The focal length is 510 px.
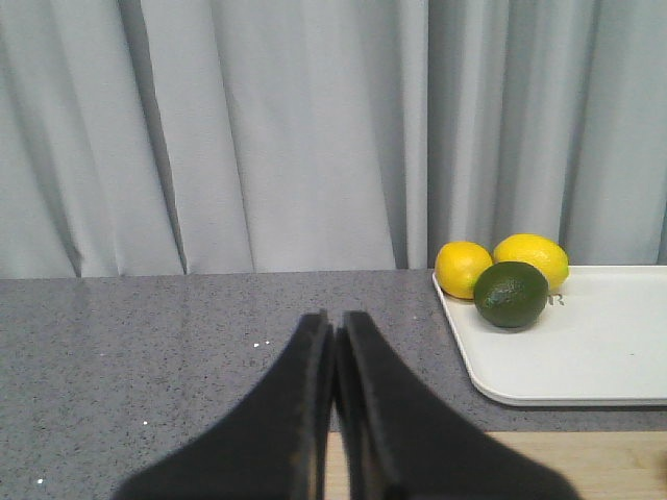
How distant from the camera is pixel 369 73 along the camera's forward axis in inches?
23.84

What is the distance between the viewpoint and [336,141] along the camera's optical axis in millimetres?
621

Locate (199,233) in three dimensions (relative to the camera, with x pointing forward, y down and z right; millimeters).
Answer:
(647, 9, -171)

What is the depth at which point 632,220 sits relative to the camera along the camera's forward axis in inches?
26.80

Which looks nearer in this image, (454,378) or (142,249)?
(454,378)

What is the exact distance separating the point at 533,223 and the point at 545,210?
0.023 meters

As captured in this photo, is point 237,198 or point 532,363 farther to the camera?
point 237,198

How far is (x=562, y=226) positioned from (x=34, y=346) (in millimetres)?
656

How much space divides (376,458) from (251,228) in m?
0.602

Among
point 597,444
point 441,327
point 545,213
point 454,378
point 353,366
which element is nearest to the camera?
point 353,366

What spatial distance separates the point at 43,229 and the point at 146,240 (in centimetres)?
12.6

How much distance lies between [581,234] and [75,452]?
0.644m

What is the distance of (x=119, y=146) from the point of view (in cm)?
60.2

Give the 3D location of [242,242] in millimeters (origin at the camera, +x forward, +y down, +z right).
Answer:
(658, 20, -119)

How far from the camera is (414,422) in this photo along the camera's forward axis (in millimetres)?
72

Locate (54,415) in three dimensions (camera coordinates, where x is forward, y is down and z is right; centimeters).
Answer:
(41.5, 15.2, -22.5)

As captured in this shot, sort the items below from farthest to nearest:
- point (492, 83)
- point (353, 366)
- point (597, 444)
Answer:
point (492, 83) > point (597, 444) > point (353, 366)

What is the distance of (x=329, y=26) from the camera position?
1.891 feet

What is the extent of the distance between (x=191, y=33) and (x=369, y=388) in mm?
557

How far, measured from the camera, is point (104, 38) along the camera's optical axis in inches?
22.03

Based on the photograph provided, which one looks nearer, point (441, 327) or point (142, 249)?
point (441, 327)

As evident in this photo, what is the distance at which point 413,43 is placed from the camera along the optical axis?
1.899ft

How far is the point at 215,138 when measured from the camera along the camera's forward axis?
603 millimetres
